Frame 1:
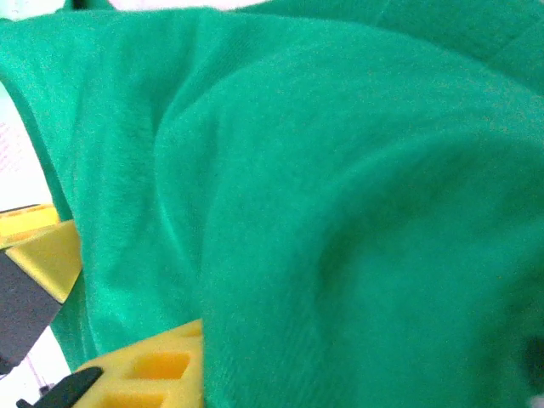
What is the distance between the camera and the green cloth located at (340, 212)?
From where the picture was taken, the green cloth located at (340, 212) is about 0.062 metres away.

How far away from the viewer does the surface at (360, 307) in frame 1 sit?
The estimated depth of the surface at (360, 307) in frame 1 from the camera is 0.062 metres.

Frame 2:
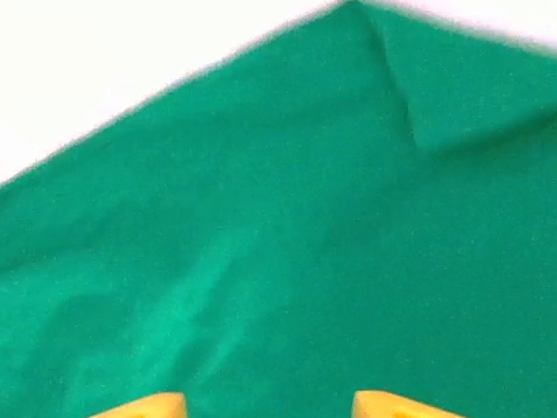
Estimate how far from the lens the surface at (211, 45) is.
Seen from the camera, the surface at (211, 45) lies at a depth of 0.244 metres.

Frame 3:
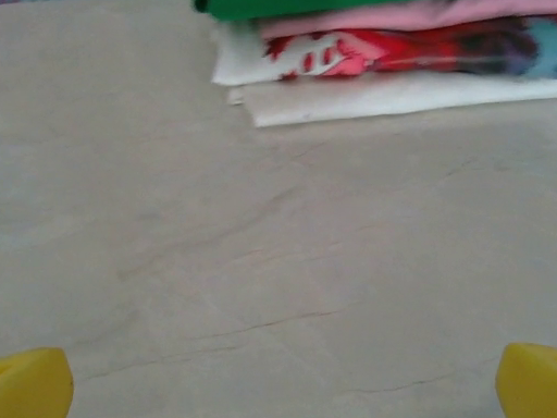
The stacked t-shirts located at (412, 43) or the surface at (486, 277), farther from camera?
Out of the stacked t-shirts located at (412, 43) and the surface at (486, 277), the one further from the camera is the stacked t-shirts located at (412, 43).

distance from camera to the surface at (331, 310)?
The surface at (331, 310) is at a depth of 0.178 metres.

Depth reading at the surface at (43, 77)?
Measured from the camera, the surface at (43, 77) is 0.296 metres away.

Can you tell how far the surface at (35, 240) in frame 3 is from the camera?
As far as I can tell, the surface at (35, 240) in frame 3 is 0.207 metres from the camera.

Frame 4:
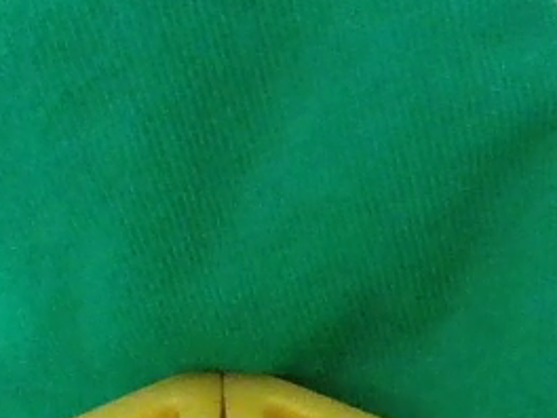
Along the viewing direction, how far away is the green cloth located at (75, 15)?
The depth of the green cloth located at (75, 15) is 0.084 metres.

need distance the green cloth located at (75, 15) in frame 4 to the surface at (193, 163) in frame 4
The surface at (193, 163) in frame 4 lies at a distance from the green cloth located at (75, 15) in frame 4 of about 0.020 metres.

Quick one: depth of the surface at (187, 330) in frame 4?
The surface at (187, 330) in frame 4 lies at roughly 0.088 metres from the camera.

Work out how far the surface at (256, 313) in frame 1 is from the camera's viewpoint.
The photo places the surface at (256, 313) in frame 1 at a depth of 0.061 metres.

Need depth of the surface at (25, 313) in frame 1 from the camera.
The surface at (25, 313) in frame 1 sits 0.153 metres from the camera.

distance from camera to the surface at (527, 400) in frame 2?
The z-distance from the camera to the surface at (527, 400) in frame 2 is 0.173 metres.

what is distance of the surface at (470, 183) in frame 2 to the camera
The surface at (470, 183) in frame 2 appears at a camera distance of 0.188 metres.

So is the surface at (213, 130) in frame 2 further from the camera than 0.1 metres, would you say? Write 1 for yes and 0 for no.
1

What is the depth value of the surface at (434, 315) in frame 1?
The surface at (434, 315) in frame 1 is at a depth of 0.061 metres.

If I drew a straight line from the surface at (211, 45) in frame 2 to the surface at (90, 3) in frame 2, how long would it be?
Taking depth into account, the surface at (211, 45) in frame 2 and the surface at (90, 3) in frame 2 are 0.085 metres apart.

